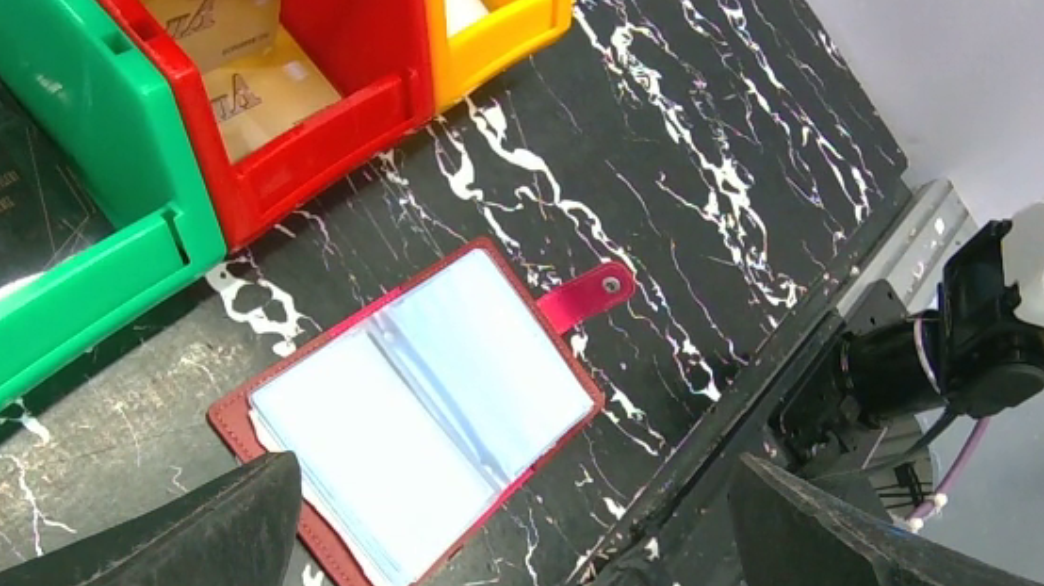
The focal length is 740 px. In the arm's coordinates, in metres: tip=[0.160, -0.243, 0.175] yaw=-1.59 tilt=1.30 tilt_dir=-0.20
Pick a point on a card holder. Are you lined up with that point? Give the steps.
Card holder: pixel (605, 287)
Spot straight below the gripper: (282, 561)
Error right in the picture ≈ 0.128 m
Error up in the picture ≈ 0.137 m
Picture right, in the arm's axes = (cos(yaw), sin(yaw)) = (cos(-1.59), sin(-1.59)) = (-0.019, -1.000)
Picture up, in the arm's axes = (-sin(yaw), cos(yaw)) = (1.000, -0.019)
Move = error right × picture right + error up × picture up = 0.128 × (-0.019, -1.000) + 0.137 × (1.000, -0.019) = (0.135, -0.131) m
Goal = tip + move = (0.160, -0.243) + (0.135, -0.131) = (0.295, -0.374) m
Distance to move = √(0.135² + (-0.131)²) = 0.188 m
Lined up (within 0.02 m)? 0.188 ≥ 0.02, so no
